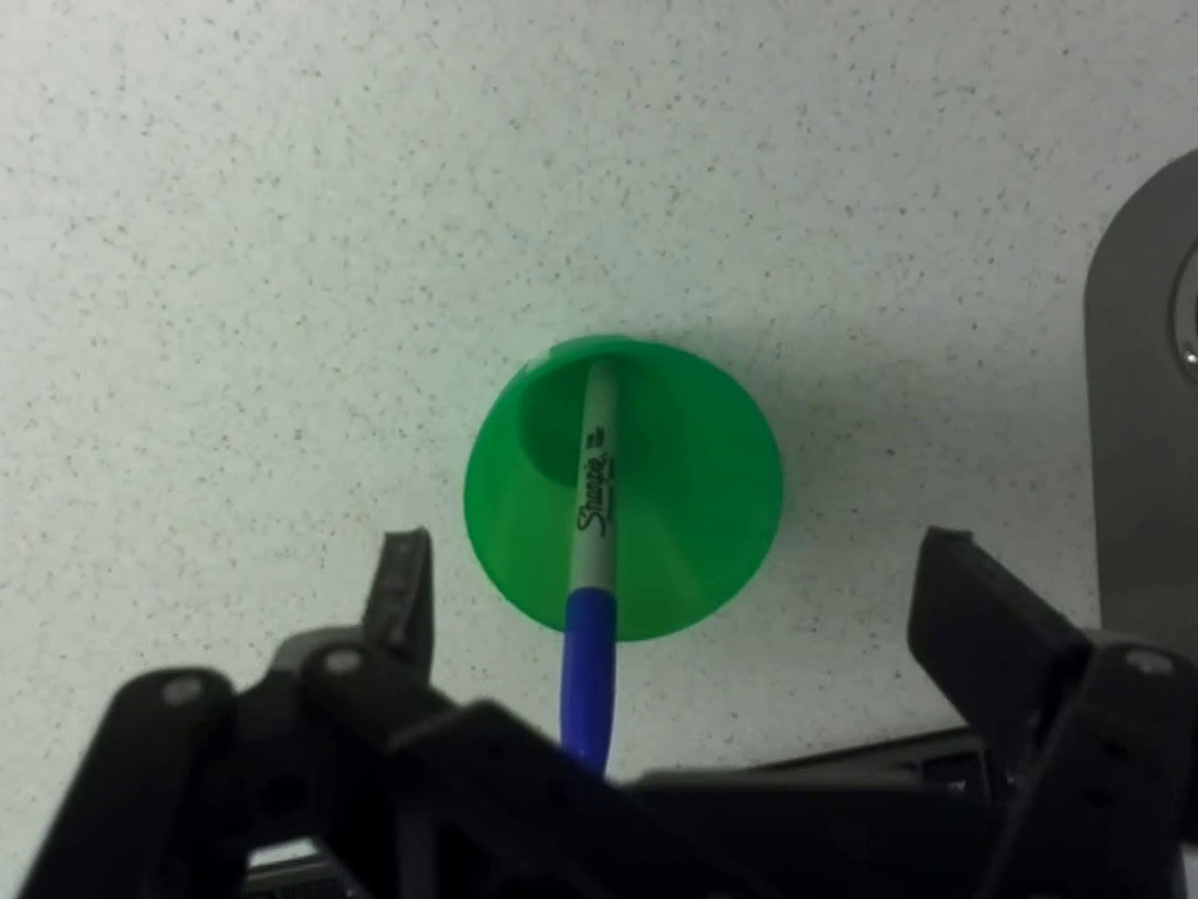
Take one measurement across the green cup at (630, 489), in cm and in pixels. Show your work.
Actual span ~ 7.7 cm
Endpoints: (469, 465), (778, 512)
Apparent span = sqrt((778 - 469)**2 + (512 - 465)**2) = 313 px
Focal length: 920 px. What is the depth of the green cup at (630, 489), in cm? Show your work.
Distance = focal length * actual span / apparent span = 920 * 7.7 / 313 = 22.6 cm
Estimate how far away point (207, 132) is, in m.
0.273
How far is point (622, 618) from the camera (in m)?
0.240
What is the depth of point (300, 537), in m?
0.311
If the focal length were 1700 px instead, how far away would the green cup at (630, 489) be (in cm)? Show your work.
Distance = focal length * actual span / apparent span = 1700 * 7.7 / 313 = 41.8 cm
